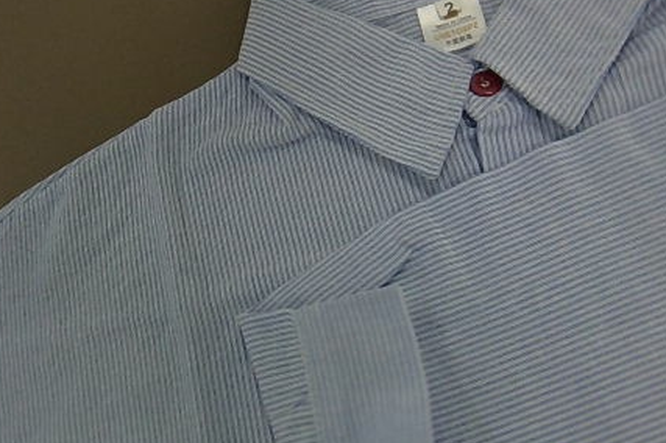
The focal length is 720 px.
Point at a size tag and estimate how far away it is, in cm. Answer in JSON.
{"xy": [454, 24], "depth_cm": 31.0}
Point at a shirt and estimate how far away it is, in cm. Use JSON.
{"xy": [30, 420], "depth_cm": 31.6}
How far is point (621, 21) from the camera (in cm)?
28.5
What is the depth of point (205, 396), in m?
0.294
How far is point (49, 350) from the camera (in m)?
0.324
